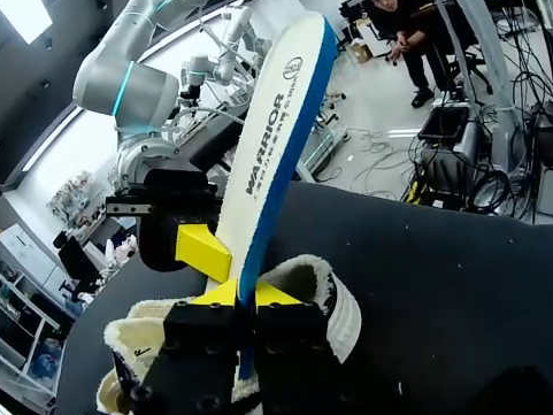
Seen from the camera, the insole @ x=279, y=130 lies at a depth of 9 cm.
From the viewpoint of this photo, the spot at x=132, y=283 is 43 cm away.
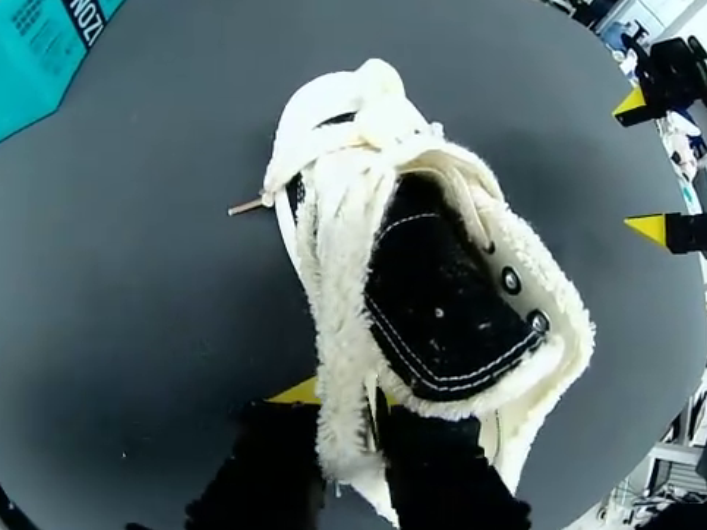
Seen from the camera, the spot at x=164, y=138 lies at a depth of 17 cm.
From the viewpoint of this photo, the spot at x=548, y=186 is 21 cm away.
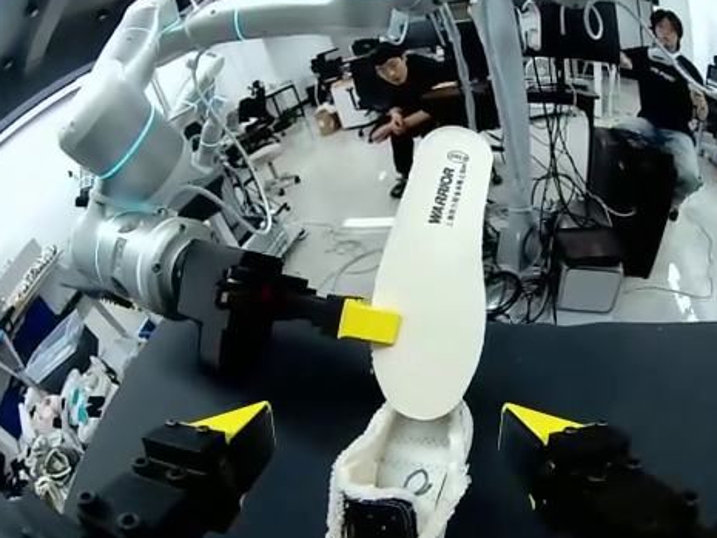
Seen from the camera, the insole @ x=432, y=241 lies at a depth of 23 cm.
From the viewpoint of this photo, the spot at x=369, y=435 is 21 cm away.
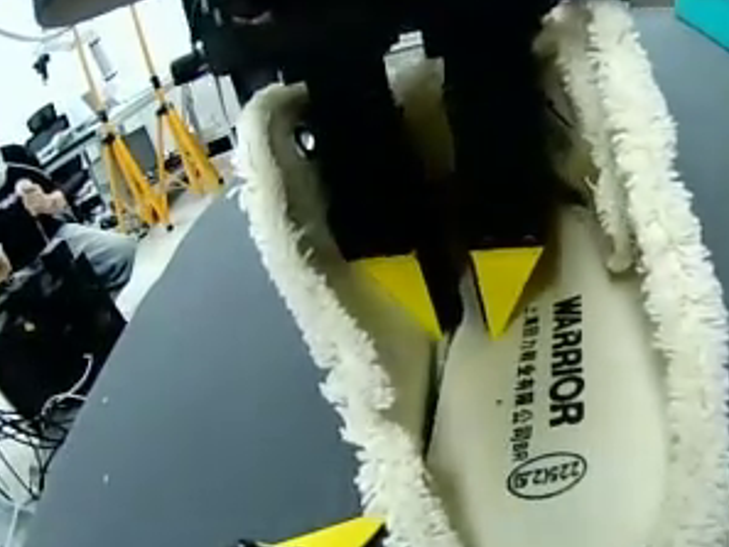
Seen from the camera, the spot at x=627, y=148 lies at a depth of 8 cm.
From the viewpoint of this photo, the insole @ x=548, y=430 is 10 cm away.
